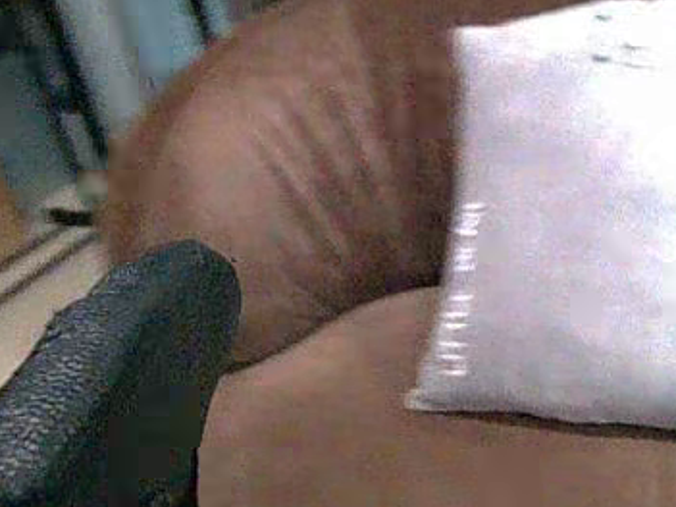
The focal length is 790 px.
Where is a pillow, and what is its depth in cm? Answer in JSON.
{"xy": [584, 278], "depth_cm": 62.8}
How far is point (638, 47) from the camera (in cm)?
69.1
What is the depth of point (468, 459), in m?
0.644
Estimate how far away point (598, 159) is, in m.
0.657
